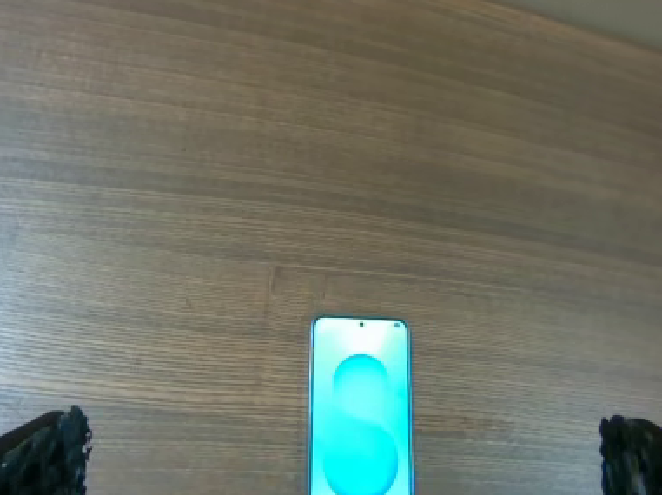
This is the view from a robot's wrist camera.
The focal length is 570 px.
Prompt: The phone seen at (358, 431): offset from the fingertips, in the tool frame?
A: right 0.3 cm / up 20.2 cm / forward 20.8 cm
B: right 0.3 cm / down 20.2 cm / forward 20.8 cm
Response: B

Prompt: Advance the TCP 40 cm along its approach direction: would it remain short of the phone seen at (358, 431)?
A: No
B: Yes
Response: A

